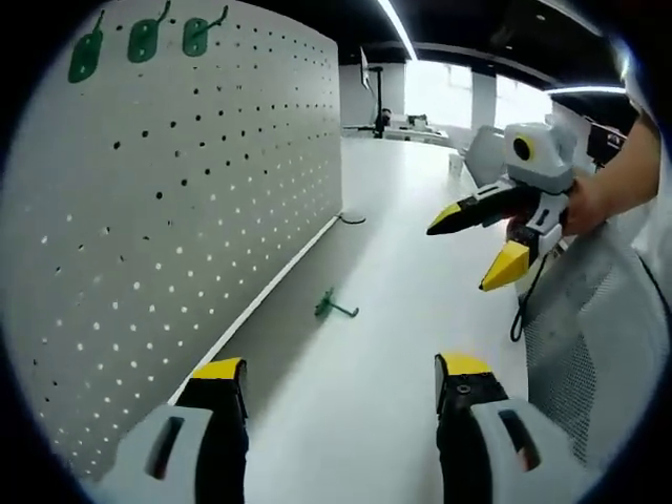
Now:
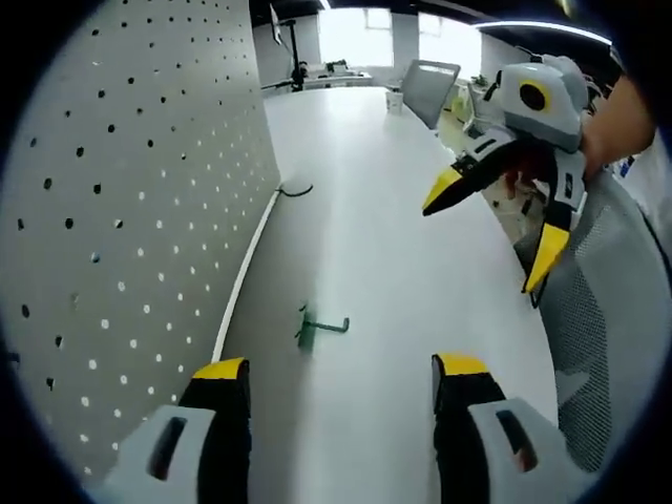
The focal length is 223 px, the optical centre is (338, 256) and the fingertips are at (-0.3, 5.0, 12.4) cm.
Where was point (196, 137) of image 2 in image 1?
[280, 156]
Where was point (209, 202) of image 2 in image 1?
[275, 210]
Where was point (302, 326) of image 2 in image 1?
[323, 302]
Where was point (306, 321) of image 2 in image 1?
[327, 300]
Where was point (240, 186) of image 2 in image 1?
[303, 207]
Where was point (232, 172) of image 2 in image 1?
[303, 190]
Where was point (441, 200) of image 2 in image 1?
[442, 225]
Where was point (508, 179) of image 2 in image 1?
[511, 223]
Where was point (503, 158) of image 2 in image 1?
[503, 202]
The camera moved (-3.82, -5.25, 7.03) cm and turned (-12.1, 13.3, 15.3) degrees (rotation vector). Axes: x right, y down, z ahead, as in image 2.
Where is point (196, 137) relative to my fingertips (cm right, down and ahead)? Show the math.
Match in image 1: (280, 156)
Lens distortion: too large to triangulate
Depth by eye ≈ 14.0 cm
Right of the camera ≈ -12.0 cm
Down from the camera ≈ -10.1 cm
From the fingertips = (right, down, depth) − fingertips = (-12.0, -10.1, 14.0) − (-0.3, 5.0, 12.4) = (-11.7, -15.1, 1.6) cm
Between the fingers? no
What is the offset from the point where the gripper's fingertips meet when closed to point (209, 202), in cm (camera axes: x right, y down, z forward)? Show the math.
Match in image 1: (275, 210)
Lens distortion: too large to triangulate
Depth by eye ≈ 17.5 cm
Right of the camera ≈ -11.9 cm
Down from the camera ≈ -5.0 cm
From the fingertips = (right, down, depth) − fingertips = (-11.9, -5.0, 17.5) − (-0.3, 5.0, 12.4) = (-11.6, -10.0, 5.1) cm
Between the fingers? no
